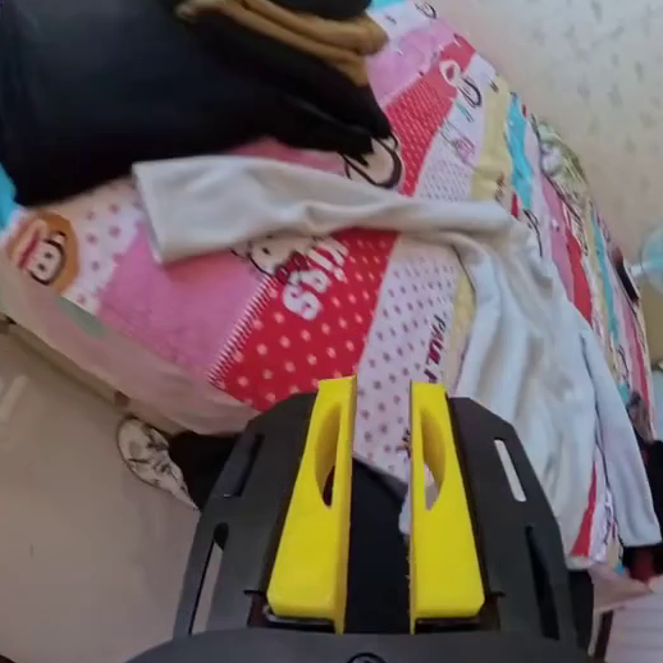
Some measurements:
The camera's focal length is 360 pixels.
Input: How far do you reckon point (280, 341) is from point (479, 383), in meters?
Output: Roughly 0.306 m.
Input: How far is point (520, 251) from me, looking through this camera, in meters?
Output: The depth is 0.729 m.
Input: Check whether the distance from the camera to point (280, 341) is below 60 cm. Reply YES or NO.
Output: YES
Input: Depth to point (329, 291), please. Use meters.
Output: Maybe 0.395 m.
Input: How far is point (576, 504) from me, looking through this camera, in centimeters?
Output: Somewhere near 54.4 cm.
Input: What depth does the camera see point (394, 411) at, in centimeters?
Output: 41.0 cm.
